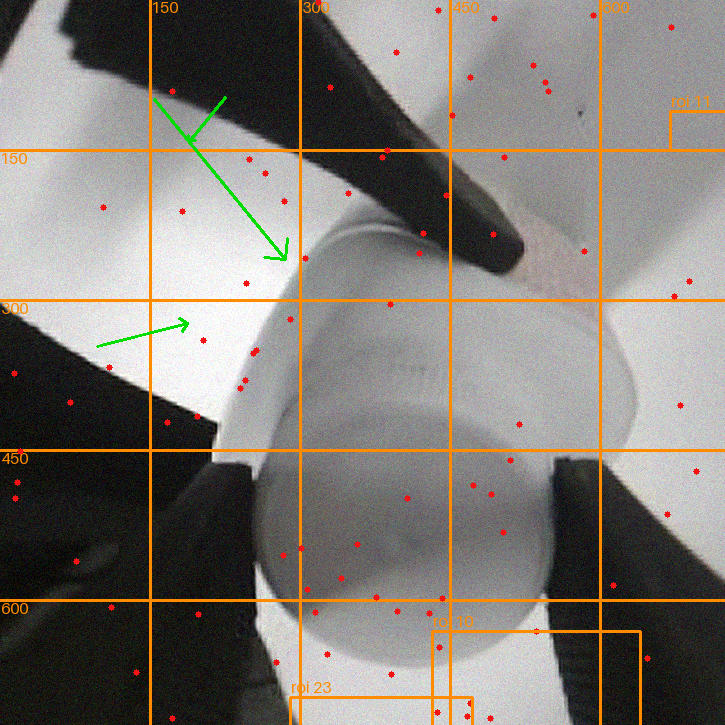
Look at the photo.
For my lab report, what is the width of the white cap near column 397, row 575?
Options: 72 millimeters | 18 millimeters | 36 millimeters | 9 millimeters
36 millimeters
